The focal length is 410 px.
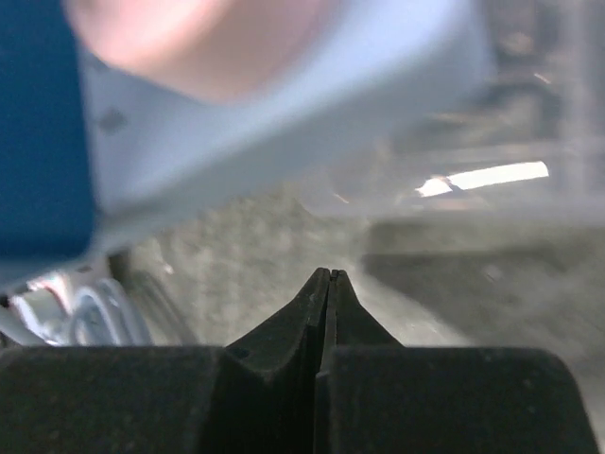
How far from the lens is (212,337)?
0.803ft

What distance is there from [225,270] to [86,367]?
0.622ft

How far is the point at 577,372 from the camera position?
10.9 cm

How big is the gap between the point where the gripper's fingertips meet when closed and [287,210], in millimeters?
43

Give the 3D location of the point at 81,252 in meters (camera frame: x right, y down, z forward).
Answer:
(-0.042, 0.005, 0.083)

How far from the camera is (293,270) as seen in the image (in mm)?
185

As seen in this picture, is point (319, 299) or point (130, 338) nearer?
point (319, 299)

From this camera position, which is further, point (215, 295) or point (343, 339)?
point (215, 295)

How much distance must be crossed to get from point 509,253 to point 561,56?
0.055 m

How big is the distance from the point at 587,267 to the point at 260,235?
0.441ft

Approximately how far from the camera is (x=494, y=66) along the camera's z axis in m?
0.109

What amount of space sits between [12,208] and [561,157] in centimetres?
12.2

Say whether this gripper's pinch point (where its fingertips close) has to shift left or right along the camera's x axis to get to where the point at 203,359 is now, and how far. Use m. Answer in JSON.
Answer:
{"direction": "left", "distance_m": 0.019}

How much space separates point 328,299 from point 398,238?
46mm

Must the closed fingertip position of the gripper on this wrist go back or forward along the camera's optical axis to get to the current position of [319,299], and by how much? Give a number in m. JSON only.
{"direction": "back", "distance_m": 0.040}

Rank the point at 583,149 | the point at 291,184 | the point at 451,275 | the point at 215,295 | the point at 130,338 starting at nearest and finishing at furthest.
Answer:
the point at 583,149 < the point at 451,275 < the point at 291,184 < the point at 215,295 < the point at 130,338

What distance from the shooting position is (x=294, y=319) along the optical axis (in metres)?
0.096

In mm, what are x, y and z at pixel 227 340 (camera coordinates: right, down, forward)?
(-41, 63, 234)

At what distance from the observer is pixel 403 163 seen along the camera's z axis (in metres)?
0.136

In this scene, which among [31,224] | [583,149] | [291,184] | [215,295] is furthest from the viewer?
[215,295]

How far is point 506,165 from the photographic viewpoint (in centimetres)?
11.2

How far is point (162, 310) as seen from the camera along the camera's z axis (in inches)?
11.18

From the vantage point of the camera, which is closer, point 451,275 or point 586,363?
point 586,363

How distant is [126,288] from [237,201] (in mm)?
159

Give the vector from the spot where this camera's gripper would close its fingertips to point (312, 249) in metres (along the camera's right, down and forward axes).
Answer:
(-0.006, -0.009, 0.025)

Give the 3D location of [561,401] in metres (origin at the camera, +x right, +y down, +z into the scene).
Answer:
(0.020, 0.013, 0.029)

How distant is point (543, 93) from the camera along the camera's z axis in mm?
102
